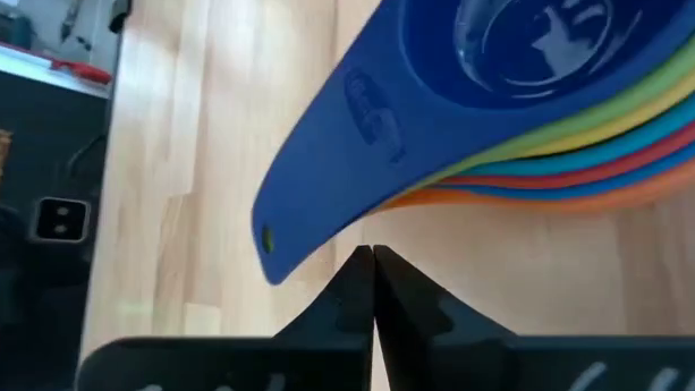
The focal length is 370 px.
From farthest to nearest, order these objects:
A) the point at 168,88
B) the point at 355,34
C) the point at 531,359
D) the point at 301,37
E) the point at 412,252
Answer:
1. the point at 168,88
2. the point at 301,37
3. the point at 355,34
4. the point at 412,252
5. the point at 531,359

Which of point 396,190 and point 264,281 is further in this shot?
point 264,281

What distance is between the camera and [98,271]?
14.19 inches

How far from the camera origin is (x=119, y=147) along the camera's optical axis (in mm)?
372

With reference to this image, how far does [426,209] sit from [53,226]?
386mm

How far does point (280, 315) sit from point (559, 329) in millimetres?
128

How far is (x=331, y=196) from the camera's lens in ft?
0.302

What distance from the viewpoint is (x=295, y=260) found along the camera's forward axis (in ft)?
0.341

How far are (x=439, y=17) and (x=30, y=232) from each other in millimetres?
427

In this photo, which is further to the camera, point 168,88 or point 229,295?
point 168,88

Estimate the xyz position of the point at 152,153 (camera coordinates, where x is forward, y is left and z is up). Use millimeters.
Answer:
(321, 173, 37)

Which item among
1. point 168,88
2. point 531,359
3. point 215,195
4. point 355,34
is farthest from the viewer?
point 168,88

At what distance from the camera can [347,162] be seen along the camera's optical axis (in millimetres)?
88

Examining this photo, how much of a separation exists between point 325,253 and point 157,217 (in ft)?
0.617

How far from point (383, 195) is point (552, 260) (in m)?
0.071

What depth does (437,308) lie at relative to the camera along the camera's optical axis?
0.220ft

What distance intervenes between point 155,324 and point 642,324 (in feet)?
0.944

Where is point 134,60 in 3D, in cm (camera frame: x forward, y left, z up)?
(38.3, 22.8, 14.4)

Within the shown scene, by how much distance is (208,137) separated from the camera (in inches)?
10.42

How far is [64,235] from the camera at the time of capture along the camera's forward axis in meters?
0.360

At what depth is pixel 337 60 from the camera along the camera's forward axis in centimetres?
19.4

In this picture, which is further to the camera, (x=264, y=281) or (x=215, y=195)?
(x=215, y=195)

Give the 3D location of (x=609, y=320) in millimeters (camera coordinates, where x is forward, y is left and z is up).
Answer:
(108, -77, -36)
